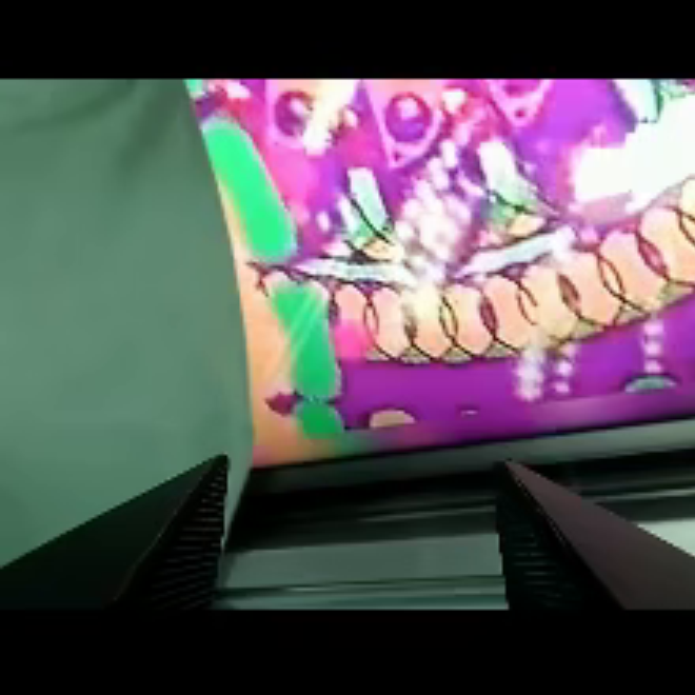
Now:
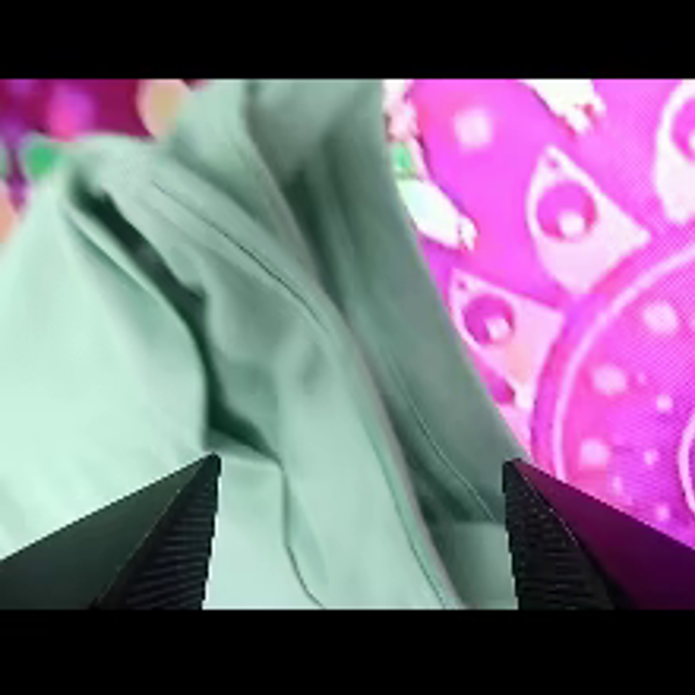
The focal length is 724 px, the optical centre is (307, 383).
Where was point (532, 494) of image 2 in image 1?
on the gripper
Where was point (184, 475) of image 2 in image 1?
on the gripper
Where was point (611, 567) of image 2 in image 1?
on the gripper
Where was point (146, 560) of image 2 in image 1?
on the gripper
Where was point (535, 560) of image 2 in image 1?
on the gripper
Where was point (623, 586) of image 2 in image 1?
on the gripper
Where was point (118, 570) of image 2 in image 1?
on the gripper
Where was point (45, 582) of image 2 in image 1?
on the gripper
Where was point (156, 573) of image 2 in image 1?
on the gripper
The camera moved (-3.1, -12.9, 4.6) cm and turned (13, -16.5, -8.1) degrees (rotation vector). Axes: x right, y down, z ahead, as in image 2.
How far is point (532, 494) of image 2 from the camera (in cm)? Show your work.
Same point in image 1: it moves with the camera, so can't triangulate
Estimated depth ≈ 14.5 cm
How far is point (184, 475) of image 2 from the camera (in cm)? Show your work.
Same point in image 1: it moves with the camera, so can't triangulate
Estimated depth ≈ 15.2 cm
